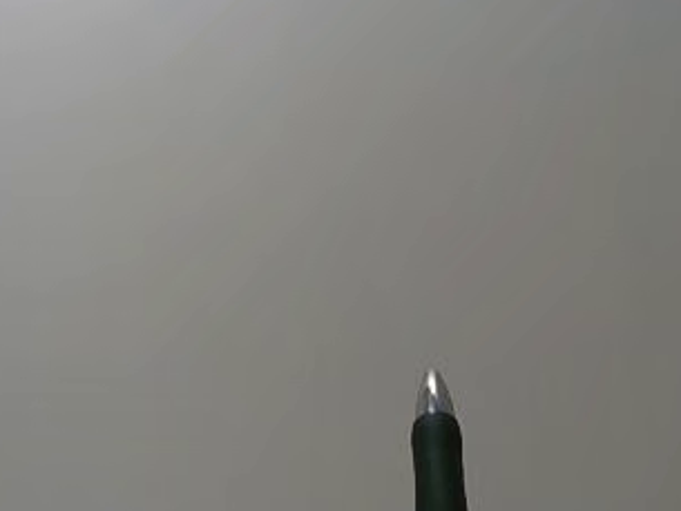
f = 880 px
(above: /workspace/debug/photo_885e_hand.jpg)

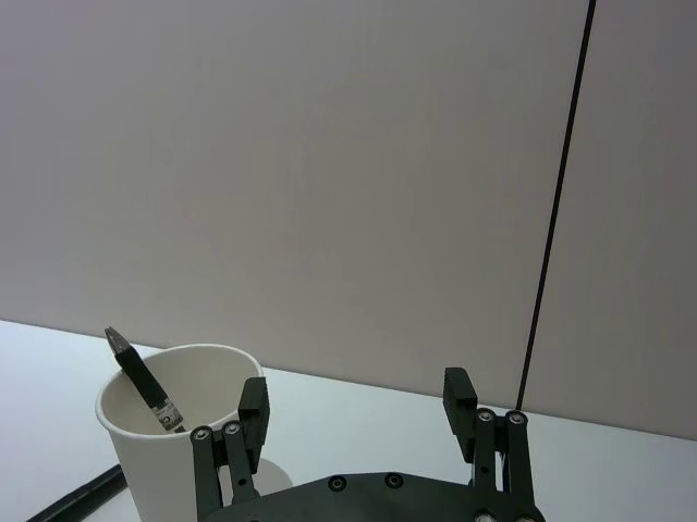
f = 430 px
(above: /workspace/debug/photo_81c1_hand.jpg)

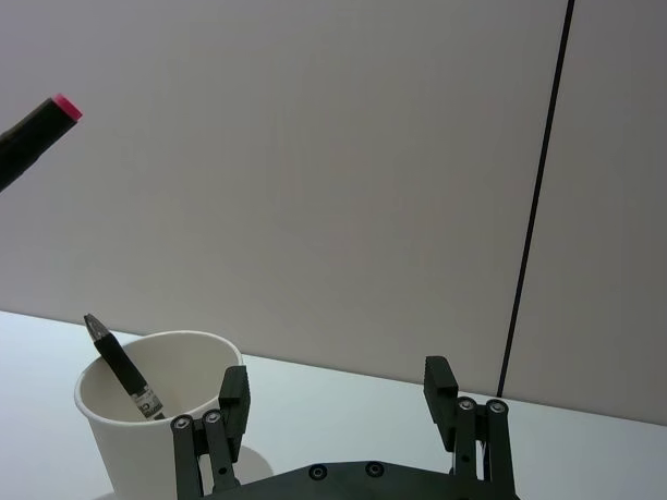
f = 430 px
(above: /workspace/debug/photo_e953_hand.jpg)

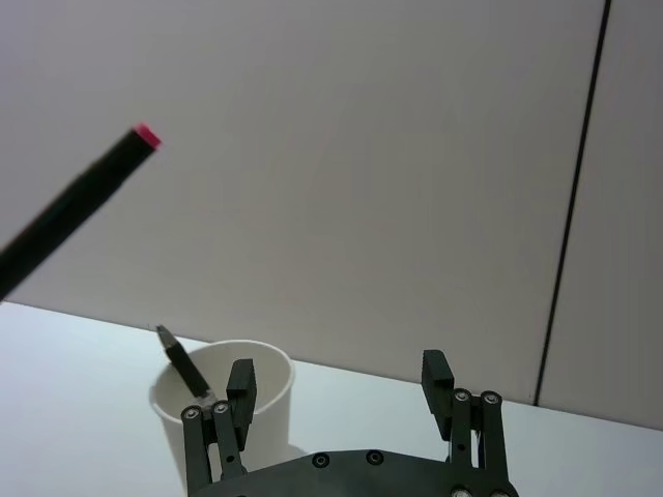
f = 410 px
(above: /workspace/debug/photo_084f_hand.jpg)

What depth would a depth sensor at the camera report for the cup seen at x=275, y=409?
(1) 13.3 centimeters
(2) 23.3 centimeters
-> 2
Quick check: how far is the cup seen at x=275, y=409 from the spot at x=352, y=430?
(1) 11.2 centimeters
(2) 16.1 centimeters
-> 2
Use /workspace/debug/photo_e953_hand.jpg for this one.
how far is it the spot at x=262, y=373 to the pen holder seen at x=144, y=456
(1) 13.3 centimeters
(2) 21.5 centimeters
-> 2
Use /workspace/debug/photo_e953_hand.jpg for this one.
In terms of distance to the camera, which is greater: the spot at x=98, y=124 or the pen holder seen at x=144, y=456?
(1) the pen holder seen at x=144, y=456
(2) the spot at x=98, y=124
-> 2
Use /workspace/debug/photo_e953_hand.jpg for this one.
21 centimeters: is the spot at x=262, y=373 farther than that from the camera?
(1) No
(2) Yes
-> 2
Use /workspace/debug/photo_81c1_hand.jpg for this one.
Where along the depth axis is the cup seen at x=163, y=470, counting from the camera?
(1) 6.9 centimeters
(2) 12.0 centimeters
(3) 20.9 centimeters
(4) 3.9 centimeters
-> 3
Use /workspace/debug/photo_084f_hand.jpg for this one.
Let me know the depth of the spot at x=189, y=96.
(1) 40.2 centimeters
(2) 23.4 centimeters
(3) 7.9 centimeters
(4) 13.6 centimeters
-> 1
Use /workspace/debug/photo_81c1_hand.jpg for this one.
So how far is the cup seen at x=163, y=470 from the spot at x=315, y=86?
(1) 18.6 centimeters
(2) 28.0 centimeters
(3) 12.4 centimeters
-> 2
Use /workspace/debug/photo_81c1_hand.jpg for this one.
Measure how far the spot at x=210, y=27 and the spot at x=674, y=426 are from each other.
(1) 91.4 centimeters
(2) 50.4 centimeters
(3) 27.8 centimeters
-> 2
